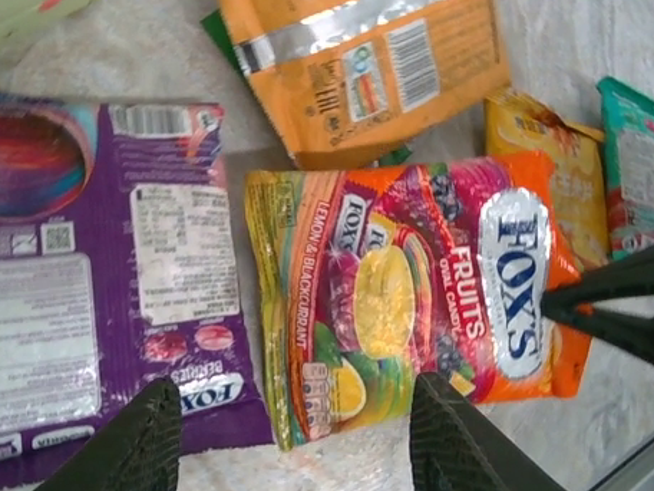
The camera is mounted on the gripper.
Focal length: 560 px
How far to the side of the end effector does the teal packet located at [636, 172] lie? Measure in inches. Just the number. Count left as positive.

-10.2

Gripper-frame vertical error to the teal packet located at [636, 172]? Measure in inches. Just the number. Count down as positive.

3.7

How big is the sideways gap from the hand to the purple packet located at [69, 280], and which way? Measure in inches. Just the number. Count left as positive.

3.4

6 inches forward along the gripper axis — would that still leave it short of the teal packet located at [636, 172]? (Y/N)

Y

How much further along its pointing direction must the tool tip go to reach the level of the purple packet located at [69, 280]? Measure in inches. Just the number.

4.4

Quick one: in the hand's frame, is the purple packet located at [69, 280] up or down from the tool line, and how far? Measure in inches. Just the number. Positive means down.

2.0

